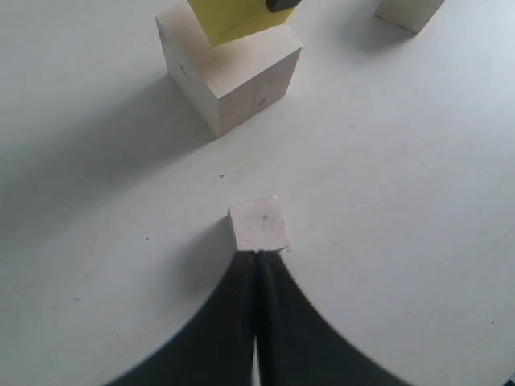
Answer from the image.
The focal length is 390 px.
| depth at the small cube @ 259,224 (meters) | 0.298 |
